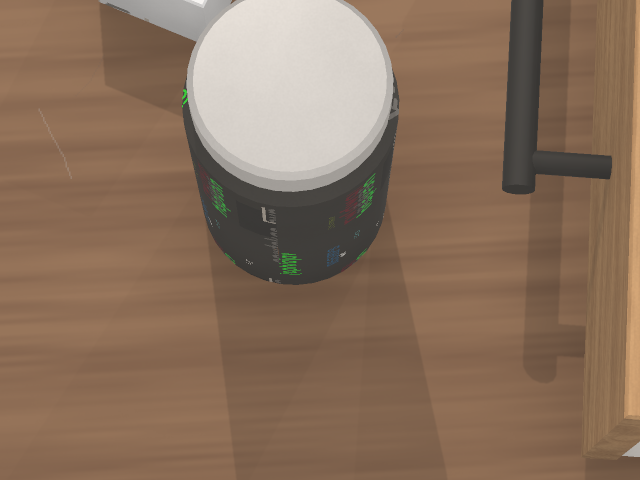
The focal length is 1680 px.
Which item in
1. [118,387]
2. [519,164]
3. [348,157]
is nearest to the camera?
[348,157]

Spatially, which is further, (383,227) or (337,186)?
(383,227)

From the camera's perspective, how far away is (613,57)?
56.8 centimetres

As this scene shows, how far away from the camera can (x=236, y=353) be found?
0.592 meters

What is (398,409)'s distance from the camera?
1.926 ft

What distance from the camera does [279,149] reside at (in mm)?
483

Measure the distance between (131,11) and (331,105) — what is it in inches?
6.30

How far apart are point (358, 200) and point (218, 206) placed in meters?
0.046

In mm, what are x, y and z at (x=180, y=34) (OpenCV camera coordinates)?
(-52, -76, 622)

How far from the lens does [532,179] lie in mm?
553

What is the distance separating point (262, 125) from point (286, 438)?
143 millimetres

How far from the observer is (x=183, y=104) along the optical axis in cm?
50.7

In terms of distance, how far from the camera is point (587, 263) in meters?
0.601

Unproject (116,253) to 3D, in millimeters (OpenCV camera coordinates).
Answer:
(-73, 5, 602)

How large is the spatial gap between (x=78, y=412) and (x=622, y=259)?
0.198 metres

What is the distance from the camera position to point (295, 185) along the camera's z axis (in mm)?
487

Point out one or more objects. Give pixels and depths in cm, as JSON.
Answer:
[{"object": "jar", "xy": [291, 135], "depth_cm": 48.4}]

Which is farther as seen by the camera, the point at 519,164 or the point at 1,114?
the point at 1,114
